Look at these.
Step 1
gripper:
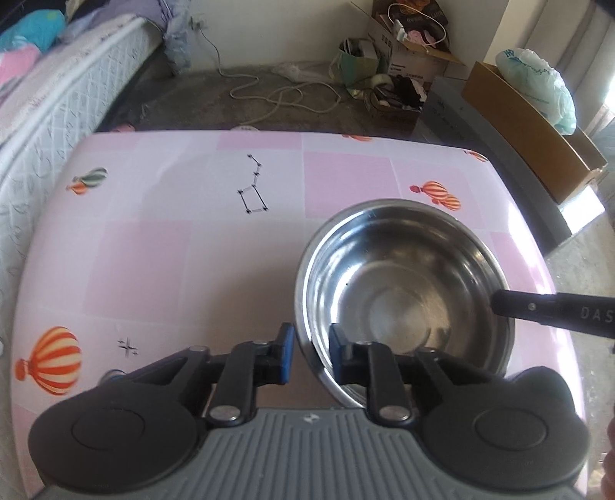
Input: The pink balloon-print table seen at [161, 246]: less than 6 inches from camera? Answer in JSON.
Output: {"estimate": false}
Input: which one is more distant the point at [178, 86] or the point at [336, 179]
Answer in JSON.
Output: {"estimate": "point at [178, 86]"}
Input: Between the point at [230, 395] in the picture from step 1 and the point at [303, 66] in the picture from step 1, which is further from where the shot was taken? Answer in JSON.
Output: {"estimate": "point at [303, 66] in the picture from step 1"}
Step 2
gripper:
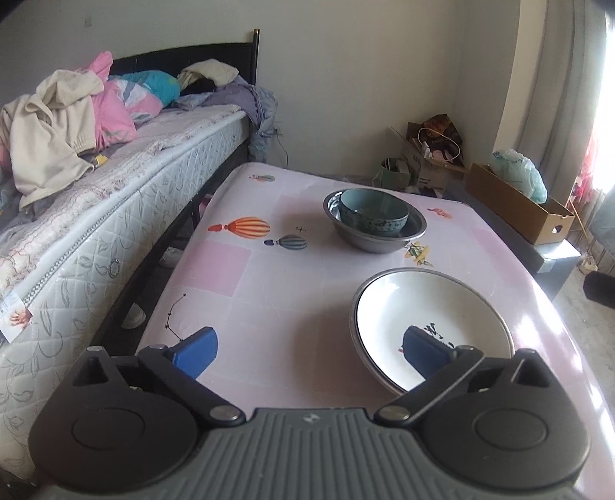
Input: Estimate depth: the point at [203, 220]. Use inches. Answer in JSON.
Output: {"estimate_in": 18.2}
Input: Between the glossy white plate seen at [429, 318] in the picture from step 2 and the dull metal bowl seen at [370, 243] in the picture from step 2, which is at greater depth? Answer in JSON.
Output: {"estimate": "dull metal bowl"}
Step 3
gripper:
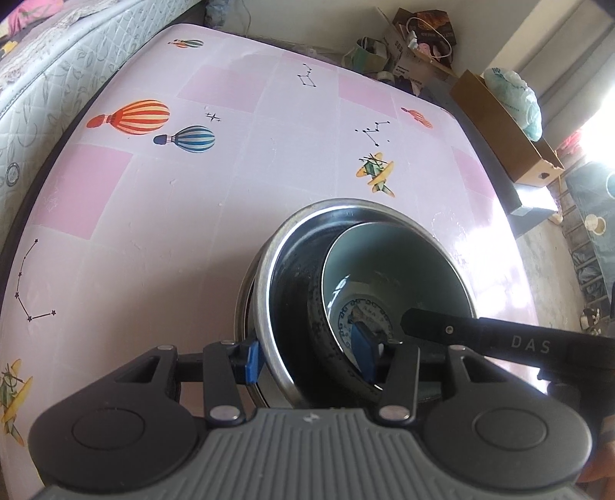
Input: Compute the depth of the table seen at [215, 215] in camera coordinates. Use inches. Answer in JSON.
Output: {"estimate_in": 9.0}
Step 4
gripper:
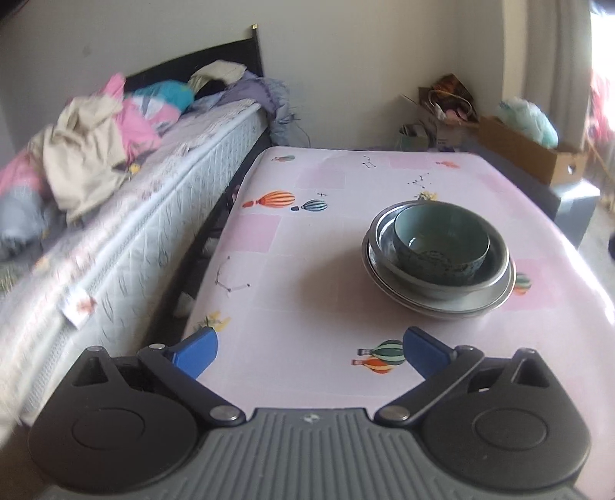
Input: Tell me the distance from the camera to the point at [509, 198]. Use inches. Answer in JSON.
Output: {"estimate_in": 18.5}
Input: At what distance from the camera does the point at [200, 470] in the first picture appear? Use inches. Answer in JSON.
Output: {"estimate_in": 1.6}
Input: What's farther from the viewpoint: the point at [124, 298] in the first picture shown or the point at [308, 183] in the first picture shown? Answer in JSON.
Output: {"estimate": "point at [308, 183] in the first picture shown"}
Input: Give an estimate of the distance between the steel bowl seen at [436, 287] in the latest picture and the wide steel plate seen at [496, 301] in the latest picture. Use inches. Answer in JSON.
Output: {"estimate_in": 3.1}
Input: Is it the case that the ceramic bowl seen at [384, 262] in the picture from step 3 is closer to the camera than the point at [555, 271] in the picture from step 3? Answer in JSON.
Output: {"estimate": true}
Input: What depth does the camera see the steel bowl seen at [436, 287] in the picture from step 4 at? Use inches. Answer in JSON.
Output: {"estimate_in": 10.1}
